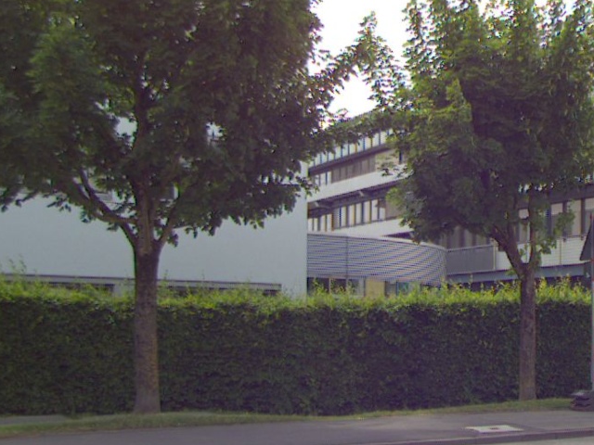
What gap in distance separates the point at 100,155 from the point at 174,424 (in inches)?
254

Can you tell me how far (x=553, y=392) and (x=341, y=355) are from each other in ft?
14.9

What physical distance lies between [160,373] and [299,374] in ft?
8.93

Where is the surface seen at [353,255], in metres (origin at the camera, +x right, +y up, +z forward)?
(1.81, -0.99, 29.23)

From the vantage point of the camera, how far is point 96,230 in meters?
25.0

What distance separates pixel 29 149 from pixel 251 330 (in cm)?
649

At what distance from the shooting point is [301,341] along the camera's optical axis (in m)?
18.6

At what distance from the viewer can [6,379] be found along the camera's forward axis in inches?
663

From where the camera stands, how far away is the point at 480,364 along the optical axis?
62.7ft

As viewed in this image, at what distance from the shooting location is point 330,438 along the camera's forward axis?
11.4 metres

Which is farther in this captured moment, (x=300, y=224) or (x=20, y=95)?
(x=300, y=224)

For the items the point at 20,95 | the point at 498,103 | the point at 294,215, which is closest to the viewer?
the point at 20,95

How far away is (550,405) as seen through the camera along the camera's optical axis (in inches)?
554

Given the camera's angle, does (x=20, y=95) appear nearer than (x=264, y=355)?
Yes

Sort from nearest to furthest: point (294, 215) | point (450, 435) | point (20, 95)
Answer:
point (450, 435)
point (20, 95)
point (294, 215)

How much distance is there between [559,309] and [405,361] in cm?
369

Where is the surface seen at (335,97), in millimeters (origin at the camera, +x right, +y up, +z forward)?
(766, 2250, 17558)

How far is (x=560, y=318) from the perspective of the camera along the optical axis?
1944 cm

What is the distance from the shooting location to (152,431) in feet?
37.0

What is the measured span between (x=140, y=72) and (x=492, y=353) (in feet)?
30.8

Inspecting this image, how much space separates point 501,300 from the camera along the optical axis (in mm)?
19380

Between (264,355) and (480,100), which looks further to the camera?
(264,355)

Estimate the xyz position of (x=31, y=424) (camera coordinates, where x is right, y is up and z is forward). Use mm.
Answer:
(-3324, -2466, 11958)
